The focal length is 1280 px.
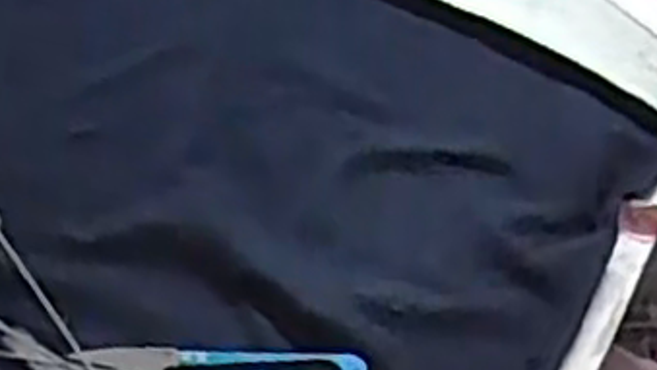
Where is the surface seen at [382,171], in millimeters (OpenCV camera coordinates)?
(27, -7, 637)

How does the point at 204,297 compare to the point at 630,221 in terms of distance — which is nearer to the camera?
the point at 204,297

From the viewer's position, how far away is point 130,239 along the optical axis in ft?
1.90

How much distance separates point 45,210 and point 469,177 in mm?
208

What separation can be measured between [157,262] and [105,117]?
4.12 inches

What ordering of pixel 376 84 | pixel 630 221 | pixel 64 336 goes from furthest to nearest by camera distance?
pixel 376 84, pixel 630 221, pixel 64 336

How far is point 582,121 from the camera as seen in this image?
0.68m

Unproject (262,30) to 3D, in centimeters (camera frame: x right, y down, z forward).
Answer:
(-3.6, -8.5, 70.1)

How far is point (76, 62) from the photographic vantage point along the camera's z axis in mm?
671

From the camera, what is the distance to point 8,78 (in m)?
0.65

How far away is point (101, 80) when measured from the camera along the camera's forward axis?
0.66m

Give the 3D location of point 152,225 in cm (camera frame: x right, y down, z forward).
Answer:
(-8.0, 1.8, 58.4)

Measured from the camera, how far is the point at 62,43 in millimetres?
679

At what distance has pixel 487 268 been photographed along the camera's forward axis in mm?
594

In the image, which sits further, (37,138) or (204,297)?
(37,138)

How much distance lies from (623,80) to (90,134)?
0.30 m

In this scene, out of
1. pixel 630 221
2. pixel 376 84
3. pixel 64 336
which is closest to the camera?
pixel 64 336

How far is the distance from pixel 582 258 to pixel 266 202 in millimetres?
152

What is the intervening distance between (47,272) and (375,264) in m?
0.15

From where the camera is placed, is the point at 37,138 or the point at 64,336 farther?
the point at 37,138

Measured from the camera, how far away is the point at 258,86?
667 mm

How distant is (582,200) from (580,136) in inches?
1.82

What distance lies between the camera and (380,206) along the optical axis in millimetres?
621
